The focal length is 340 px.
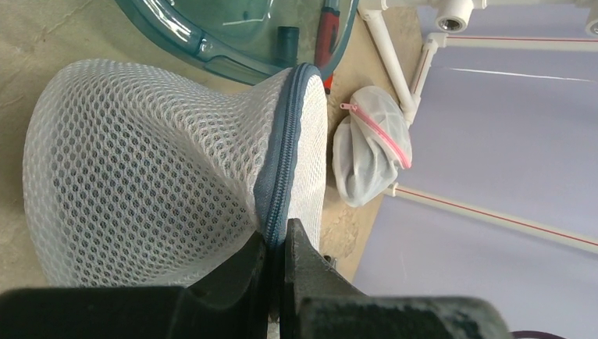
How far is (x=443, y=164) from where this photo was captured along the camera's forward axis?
841 mm

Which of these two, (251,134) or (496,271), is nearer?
(251,134)

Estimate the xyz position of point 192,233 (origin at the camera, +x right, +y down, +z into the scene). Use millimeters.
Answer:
(-44, 26, 139)

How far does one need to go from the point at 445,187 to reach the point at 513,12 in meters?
0.398

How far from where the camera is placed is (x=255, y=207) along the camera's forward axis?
0.398 ft

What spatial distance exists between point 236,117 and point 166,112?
0.092ft

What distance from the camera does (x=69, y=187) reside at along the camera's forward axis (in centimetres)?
14.3

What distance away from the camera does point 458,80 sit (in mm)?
893

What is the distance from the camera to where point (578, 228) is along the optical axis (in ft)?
2.238

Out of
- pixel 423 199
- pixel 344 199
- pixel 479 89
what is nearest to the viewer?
pixel 344 199

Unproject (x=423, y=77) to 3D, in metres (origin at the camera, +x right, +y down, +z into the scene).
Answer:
(0.293, -0.216, 0.785)

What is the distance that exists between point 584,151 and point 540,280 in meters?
0.298

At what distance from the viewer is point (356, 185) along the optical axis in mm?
492

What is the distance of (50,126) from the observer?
0.144 metres

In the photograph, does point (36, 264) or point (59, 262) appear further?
point (36, 264)

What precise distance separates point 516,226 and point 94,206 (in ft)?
2.239

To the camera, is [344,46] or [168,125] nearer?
[168,125]

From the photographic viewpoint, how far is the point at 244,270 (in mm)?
90

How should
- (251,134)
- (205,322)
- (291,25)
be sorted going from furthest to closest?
(291,25) > (251,134) > (205,322)

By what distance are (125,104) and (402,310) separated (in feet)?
0.466

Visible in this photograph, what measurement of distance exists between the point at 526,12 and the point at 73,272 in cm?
81.9

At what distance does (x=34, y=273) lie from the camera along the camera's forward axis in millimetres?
228

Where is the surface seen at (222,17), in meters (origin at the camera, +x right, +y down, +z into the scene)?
(-0.069, -0.137, 0.301)
